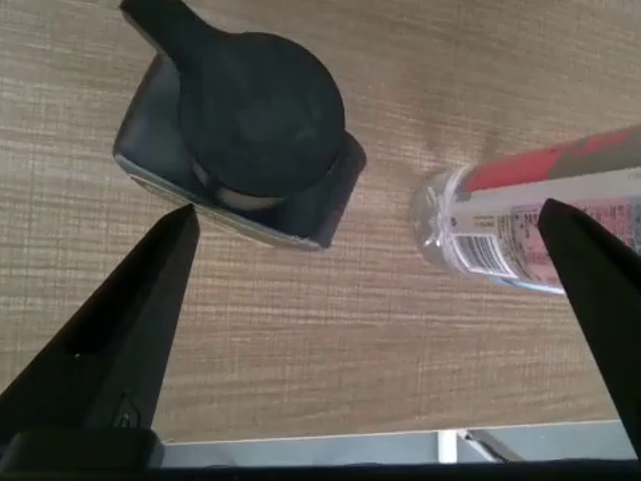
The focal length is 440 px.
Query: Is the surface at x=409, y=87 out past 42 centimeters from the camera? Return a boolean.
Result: False
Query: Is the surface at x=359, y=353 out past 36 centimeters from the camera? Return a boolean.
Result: False
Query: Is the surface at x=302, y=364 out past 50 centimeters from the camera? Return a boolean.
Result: False
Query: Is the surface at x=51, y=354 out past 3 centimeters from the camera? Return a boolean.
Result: True
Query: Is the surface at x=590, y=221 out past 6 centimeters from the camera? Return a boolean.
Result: True
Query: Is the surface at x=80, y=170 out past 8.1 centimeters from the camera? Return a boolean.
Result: True
